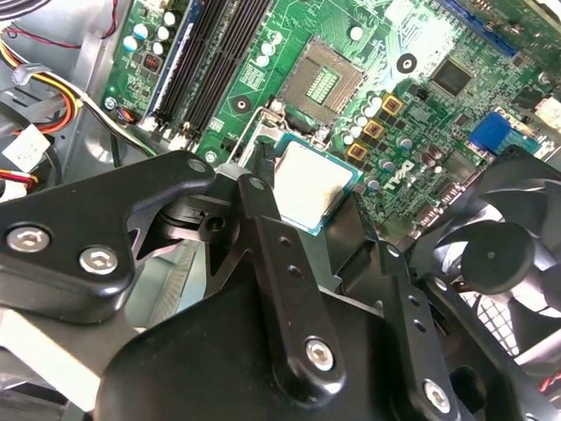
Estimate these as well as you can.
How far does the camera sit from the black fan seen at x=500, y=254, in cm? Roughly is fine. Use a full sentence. From where the picture was taken, the black fan seen at x=500, y=254 is about 16 centimetres away.
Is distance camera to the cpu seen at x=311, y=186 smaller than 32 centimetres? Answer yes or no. yes
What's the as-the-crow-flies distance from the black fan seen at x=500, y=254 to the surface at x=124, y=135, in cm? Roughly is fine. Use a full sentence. Measured point to point, the black fan seen at x=500, y=254 and the surface at x=124, y=135 are 23 centimetres apart.
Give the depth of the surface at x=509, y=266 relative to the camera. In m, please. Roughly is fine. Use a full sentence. In camera coordinates, the surface at x=509, y=266 has a depth of 0.16 metres.
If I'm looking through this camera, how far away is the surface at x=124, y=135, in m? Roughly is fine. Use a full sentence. In this image, the depth of the surface at x=124, y=135 is roughly 0.23 metres.
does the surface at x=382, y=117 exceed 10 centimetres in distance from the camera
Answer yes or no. yes
